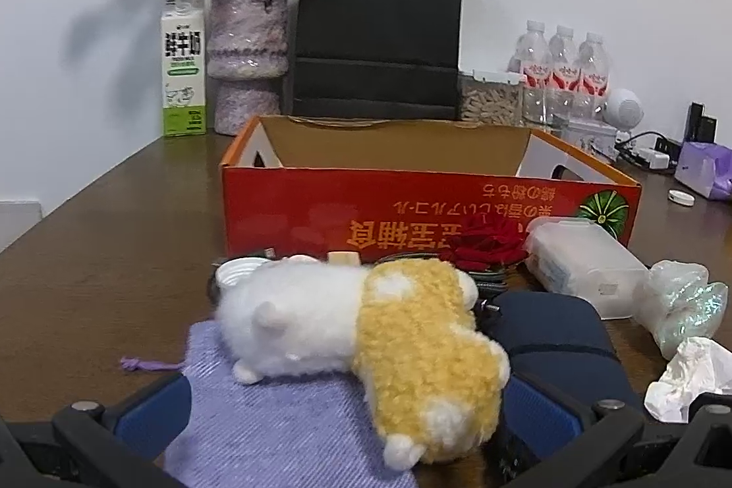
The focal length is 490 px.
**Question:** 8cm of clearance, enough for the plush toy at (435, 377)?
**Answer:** Yes

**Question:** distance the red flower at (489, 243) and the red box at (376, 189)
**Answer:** Around 8cm

